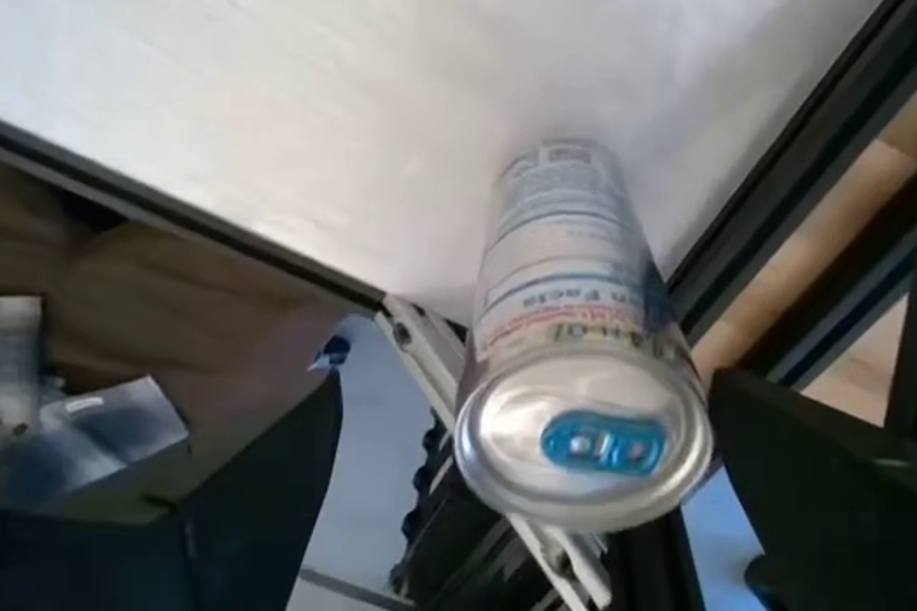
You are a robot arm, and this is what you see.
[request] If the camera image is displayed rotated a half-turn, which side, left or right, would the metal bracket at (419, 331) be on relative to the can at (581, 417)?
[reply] right
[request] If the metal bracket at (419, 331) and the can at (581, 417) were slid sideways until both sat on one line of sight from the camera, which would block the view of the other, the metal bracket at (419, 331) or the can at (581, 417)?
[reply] the can
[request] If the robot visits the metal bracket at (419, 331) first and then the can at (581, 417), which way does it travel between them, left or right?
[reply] right
